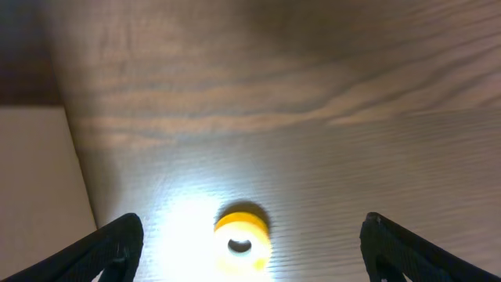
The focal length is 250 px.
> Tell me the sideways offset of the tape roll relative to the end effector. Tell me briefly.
It comes to 0.7 centimetres to the left.
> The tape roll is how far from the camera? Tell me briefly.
That's 22.5 centimetres.
